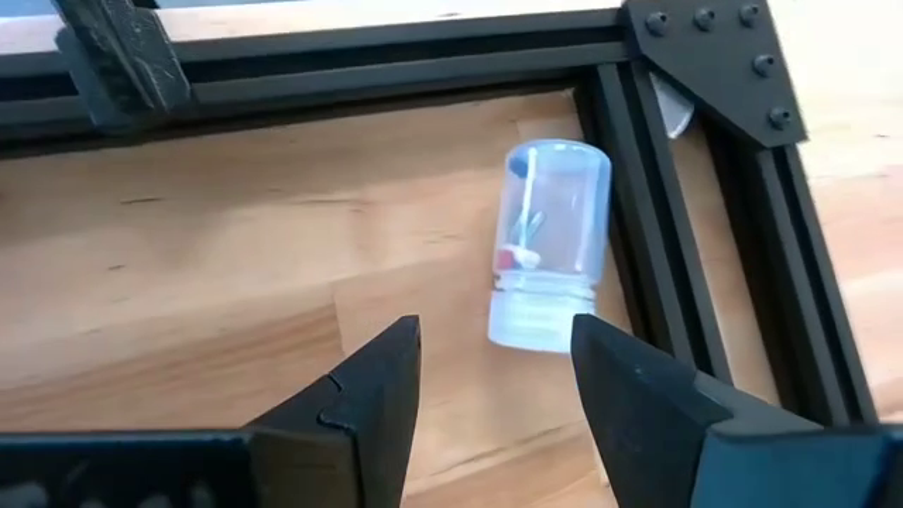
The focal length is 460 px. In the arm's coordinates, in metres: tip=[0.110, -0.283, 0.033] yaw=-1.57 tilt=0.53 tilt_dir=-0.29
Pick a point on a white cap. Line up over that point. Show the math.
White cap: at (531, 316)
Going straight down, the gripper lands at: (466, 329)
Offset right in the picture ≈ 0.017 m
Offset up in the picture ≈ 0.004 m
Picture right, in the arm's axes = (cos(yaw), sin(yaw)) = (cos(-1.57), sin(-1.57)) = (0.001, -1.000)
Picture up, in the arm's axes = (-sin(yaw), cos(yaw)) = (1.000, 0.001)
Move = offset right × picture right + offset up × picture up = 0.017 × (0.001, -1.000) + 0.004 × (1.000, 0.001) = (0.004, -0.017) m
New position = tip + move = (0.110, -0.283) + (0.004, -0.017) = (0.114, -0.300) m
Distance to move = √(0.004² + (-0.017)²) = 0.017 m
Lined up before the move (within 0.02 m)? 0.017 < 0.02, so yes
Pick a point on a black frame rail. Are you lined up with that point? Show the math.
Black frame rail: at (79, 91)
Going straight down, the gripper lands at: (466, 329)
Offset right in the picture ≈ -0.106 m
Offset up in the picture ≈ 0.059 m
Picture right, in the arm's axes = (cos(yaw), sin(yaw)) = (cos(-1.57), sin(-1.57)) = (0.001, -1.000)
Picture up, in the arm's axes = (-sin(yaw), cos(yaw)) = (1.000, 0.001)
Move = offset right × picture right + offset up × picture up = -0.106 × (0.001, -1.000) + 0.059 × (1.000, 0.001) = (0.059, 0.106) m
New position = tip + move = (0.110, -0.283) + (0.059, 0.106) = (0.169, -0.177) m
Distance to move = √(0.059² + 0.106²) = 0.121 m
Lined up (within 0.02 m)? 0.121 ≥ 0.02, so no
